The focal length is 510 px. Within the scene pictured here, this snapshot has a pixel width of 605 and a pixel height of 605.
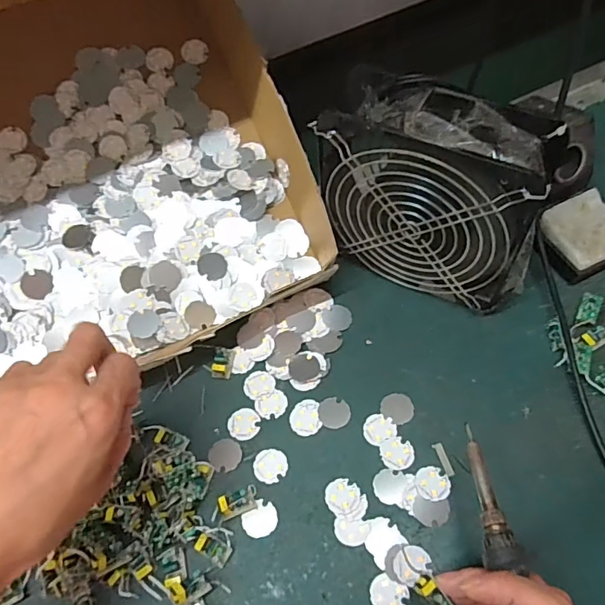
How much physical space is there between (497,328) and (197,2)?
39.9 cm

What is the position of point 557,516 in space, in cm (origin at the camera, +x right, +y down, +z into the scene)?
(17.3, 14.6, 33.1)

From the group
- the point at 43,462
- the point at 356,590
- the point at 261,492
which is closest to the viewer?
the point at 43,462

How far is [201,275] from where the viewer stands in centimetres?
42.6

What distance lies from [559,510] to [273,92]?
37.9 cm

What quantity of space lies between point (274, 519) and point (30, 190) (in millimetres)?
339

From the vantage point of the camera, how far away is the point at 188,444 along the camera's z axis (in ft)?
1.23

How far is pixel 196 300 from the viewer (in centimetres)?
41.7

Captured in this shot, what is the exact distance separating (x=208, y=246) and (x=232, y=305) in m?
0.06

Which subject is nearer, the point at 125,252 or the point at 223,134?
the point at 125,252

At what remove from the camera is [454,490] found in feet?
1.12

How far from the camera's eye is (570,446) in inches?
13.80

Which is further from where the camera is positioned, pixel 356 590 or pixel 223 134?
pixel 223 134

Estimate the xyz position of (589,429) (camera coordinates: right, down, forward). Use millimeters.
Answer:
(206, 92, 354)

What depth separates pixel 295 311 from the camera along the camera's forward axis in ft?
1.39

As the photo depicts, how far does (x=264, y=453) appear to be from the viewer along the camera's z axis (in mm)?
369

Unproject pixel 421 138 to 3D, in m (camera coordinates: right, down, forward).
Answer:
(0.071, -0.096, 0.311)

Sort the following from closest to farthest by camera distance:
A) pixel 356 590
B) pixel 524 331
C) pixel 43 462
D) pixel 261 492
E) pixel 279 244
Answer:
pixel 43 462 → pixel 356 590 → pixel 261 492 → pixel 524 331 → pixel 279 244

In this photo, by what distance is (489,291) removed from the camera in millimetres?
393

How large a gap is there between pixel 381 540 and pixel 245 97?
38.5 cm

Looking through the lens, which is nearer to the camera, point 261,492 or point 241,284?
point 261,492

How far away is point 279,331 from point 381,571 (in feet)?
0.64

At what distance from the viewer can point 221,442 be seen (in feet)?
1.24
